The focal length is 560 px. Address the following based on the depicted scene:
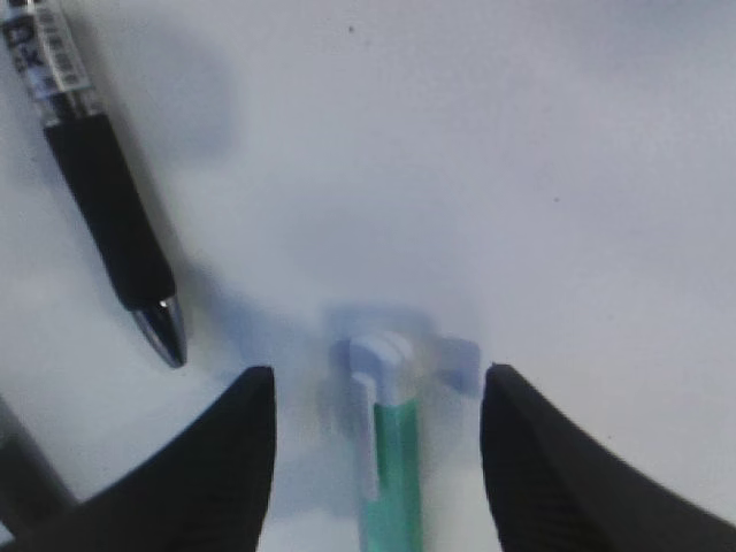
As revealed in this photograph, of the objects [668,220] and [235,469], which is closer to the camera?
[235,469]

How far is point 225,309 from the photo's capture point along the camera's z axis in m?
0.123

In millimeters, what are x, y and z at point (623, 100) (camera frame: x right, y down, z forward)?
(49, -30, 109)

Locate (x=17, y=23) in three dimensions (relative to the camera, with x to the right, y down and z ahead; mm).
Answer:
(-61, -40, 99)

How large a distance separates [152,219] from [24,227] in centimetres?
2.7

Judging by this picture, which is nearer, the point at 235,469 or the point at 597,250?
the point at 235,469

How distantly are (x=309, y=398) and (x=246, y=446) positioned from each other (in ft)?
0.114

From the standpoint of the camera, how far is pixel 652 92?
0.356 ft

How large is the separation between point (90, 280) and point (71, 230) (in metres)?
0.011

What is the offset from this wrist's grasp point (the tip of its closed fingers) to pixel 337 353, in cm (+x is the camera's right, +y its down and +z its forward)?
(-0.9, -1.0, 0.6)

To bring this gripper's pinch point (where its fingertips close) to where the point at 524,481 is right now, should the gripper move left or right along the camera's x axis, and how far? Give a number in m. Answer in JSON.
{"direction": "right", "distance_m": 0.023}

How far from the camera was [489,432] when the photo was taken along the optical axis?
112 mm

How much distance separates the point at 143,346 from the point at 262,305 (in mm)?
29

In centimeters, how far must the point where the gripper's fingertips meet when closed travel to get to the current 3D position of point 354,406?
0.5

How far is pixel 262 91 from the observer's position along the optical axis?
109 millimetres

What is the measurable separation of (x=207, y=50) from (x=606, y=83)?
76 mm

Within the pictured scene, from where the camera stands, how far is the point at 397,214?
11.6 cm

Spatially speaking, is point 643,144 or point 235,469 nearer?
point 235,469

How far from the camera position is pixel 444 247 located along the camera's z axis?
119 mm

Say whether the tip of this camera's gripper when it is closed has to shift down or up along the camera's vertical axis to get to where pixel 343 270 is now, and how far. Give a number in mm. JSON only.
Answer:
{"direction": "up", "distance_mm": 29}

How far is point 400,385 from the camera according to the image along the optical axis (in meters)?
0.116

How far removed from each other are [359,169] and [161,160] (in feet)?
0.130

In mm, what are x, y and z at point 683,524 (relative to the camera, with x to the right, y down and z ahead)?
(36, 31, 66)

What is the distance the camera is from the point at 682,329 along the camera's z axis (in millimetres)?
124

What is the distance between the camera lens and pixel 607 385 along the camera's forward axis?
12.8 cm
